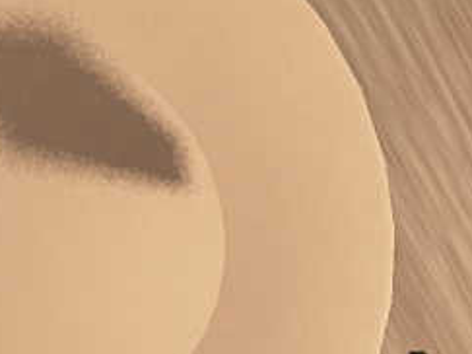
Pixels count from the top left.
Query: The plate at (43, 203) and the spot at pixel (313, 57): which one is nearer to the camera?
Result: the spot at pixel (313, 57)
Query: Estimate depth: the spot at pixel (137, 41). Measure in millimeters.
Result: 191 millimeters
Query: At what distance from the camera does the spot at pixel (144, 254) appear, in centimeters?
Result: 20.3 centimeters
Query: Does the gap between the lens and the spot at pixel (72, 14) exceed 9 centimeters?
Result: yes
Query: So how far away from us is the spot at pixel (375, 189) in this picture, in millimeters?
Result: 178 millimeters
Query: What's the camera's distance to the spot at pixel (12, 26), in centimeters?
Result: 19.6 centimeters
